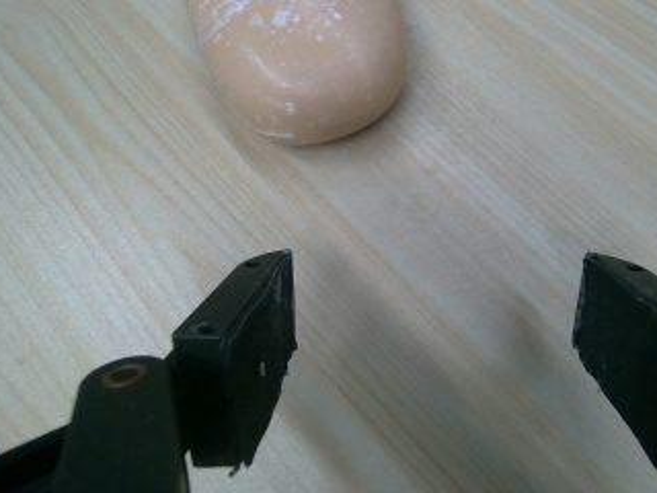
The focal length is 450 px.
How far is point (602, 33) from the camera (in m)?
0.143
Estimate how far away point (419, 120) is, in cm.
13.7
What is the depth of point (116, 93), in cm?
14.1
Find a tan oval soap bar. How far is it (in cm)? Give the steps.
Pixel: (302, 56)
Edge pixels: (212, 72), (403, 72)
Apparent span = 403 - 212 = 191 px
Physical span: about 5.1 cm
Depth = focal length * physical span / apparent span = 450 * 5.1 / 191 = 12.0 cm
